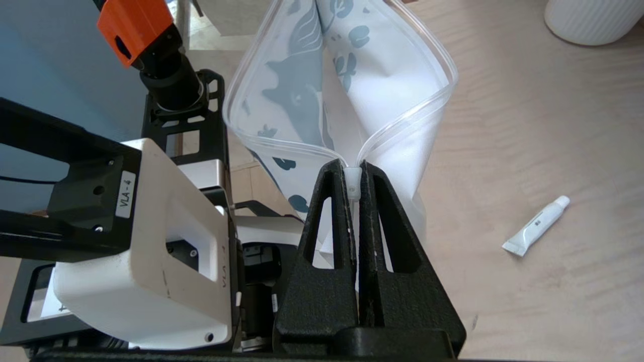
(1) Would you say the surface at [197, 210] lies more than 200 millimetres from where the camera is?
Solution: Yes.
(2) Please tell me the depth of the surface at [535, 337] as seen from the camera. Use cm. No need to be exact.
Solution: 24 centimetres.
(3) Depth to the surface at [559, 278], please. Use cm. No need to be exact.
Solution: 26 centimetres.
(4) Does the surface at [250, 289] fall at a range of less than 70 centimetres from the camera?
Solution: No.
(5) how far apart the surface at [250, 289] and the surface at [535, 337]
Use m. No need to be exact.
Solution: 0.73 metres.
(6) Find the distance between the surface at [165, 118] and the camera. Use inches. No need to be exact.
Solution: 24 inches.
